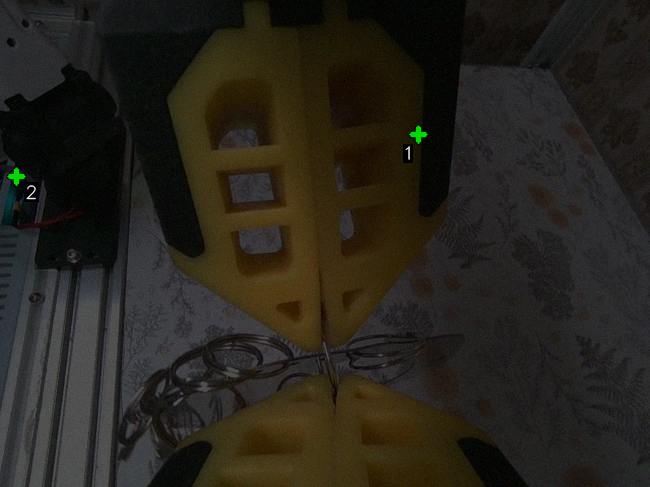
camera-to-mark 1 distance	6.8 centimeters.
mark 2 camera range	43.4 centimeters.
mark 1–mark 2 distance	51.6 centimeters.
